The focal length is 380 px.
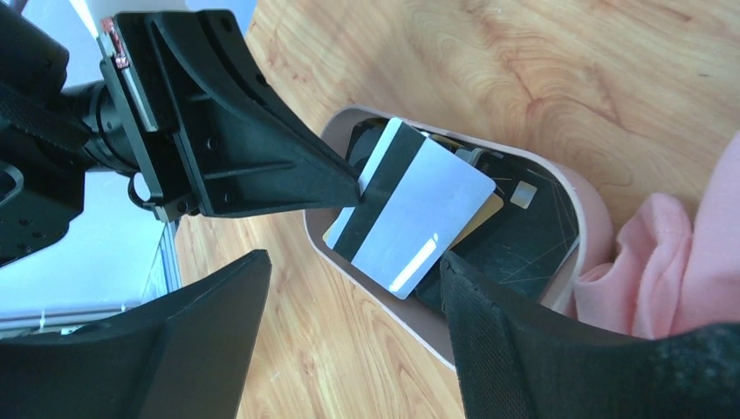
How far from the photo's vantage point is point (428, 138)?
16.2 centimetres

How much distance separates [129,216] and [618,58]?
790 millimetres

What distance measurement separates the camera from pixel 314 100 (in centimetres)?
35.8

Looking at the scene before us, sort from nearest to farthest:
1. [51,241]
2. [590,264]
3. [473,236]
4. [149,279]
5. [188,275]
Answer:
[590,264] → [473,236] → [51,241] → [188,275] → [149,279]

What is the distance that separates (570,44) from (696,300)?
126mm

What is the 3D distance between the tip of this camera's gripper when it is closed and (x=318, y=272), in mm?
189

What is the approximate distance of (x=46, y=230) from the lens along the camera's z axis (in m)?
0.239

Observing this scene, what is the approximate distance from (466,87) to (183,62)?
0.505 feet

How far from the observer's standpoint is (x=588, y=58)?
17.4 centimetres

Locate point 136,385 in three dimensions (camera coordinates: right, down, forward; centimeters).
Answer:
(-4.2, 3.2, 6.7)

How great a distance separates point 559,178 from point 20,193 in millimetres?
281

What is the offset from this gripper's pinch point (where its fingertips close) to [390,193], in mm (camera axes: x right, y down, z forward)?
(17, -26, 29)

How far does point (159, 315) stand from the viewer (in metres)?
0.080

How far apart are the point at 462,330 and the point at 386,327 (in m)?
0.152

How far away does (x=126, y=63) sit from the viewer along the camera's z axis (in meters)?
0.162

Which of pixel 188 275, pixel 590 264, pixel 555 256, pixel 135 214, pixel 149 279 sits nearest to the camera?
pixel 590 264

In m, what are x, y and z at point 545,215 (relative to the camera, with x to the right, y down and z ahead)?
(0.079, 0.003, 0.165)

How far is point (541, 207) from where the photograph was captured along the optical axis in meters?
0.166

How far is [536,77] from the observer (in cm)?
19.3

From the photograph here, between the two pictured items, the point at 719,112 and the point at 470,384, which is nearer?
the point at 470,384

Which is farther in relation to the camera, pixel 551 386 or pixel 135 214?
pixel 135 214

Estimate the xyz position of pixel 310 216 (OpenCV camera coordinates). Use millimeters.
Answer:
(-40, 6, 270)

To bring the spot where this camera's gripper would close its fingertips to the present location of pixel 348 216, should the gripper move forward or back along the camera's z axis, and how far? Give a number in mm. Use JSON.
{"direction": "forward", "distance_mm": 44}

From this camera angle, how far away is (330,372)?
306 mm

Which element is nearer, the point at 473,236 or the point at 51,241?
the point at 473,236

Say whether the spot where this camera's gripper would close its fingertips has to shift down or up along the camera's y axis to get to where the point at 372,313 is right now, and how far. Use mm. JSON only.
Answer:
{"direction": "down", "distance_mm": 58}
